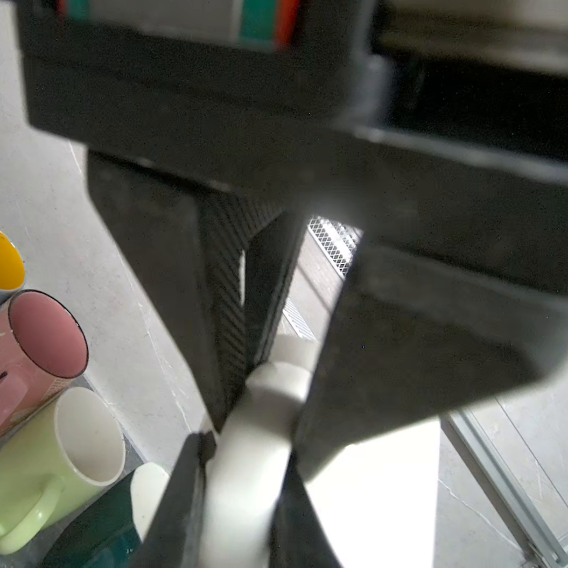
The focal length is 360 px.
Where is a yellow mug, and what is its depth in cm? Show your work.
Pixel: (59, 461)
Opposite edges: (15, 433), (73, 511)
Size in the image = √((73 - 15)² + (511 - 433)²) = 97 px
True size ≈ 7.2 cm
Depth = focal length · true size / size in the image = 360 · 7.2 / 97 = 26.7 cm
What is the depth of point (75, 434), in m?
0.326
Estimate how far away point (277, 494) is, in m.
0.070
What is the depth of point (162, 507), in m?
0.064
